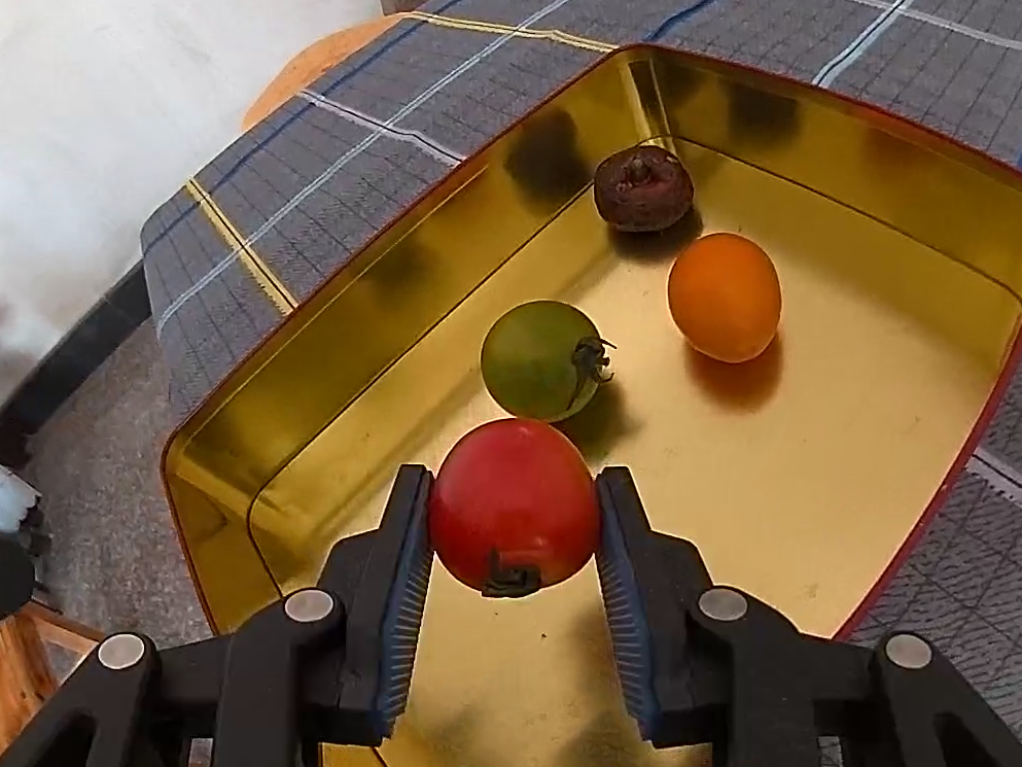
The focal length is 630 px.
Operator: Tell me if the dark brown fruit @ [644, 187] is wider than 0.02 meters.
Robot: yes
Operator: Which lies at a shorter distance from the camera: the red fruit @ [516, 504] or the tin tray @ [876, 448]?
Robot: the red fruit
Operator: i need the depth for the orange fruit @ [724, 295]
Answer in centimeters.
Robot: 16.8 centimeters
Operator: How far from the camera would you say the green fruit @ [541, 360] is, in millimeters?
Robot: 176 millimeters
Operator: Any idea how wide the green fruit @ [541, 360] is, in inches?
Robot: 1.4 inches
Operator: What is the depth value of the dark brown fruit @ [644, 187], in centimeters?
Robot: 21.6 centimeters
